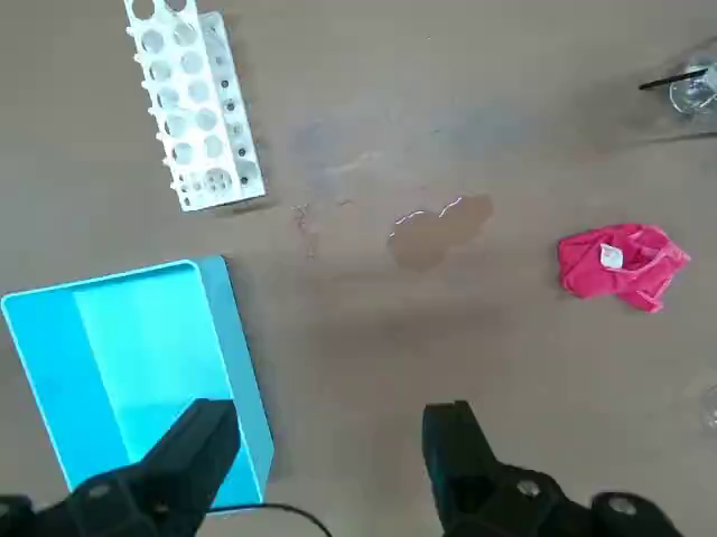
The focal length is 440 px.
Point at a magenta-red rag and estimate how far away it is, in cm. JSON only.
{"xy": [621, 263], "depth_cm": 51.1}
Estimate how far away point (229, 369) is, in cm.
51.0
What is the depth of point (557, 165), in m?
0.535
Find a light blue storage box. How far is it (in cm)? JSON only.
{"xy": [241, 369], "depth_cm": 55.7}
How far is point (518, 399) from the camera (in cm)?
60.1
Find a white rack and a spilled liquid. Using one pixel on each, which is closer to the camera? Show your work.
White rack: at (189, 111), depth ≈ 44.6 cm
Spilled liquid: at (436, 228), depth ≈ 55.7 cm
Depths: 44.6 < 55.7
Closer to the camera: white rack
